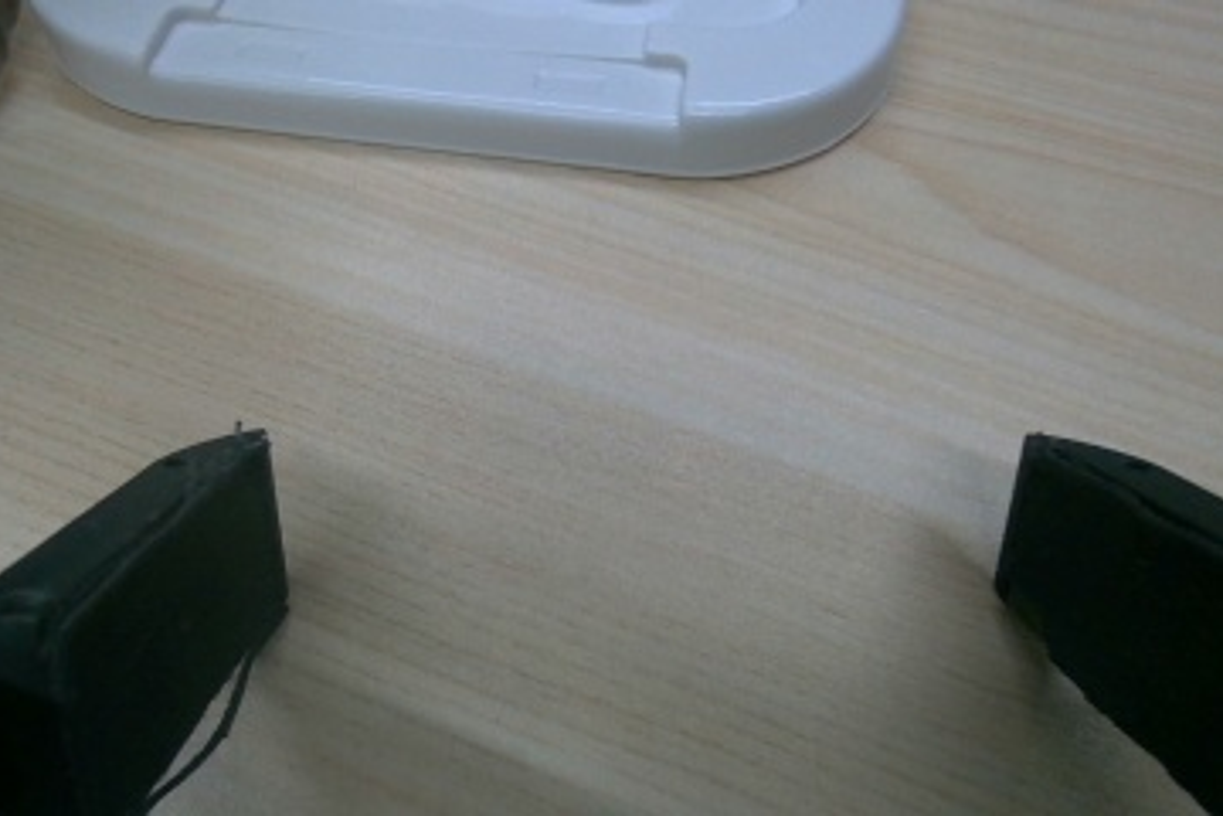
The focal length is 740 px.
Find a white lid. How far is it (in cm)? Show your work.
Location: (535, 66)
Endpoints: (90, 90), (888, 90)
Apparent size = 888 - 90 = 798 px
Physical size ≈ 14.6 cm
Depth = focal length * physical size / apparent size = 740 * 14.6 / 798 = 13.5 cm
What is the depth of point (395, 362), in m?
0.114
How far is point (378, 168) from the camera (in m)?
0.132
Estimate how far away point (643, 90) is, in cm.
12.5
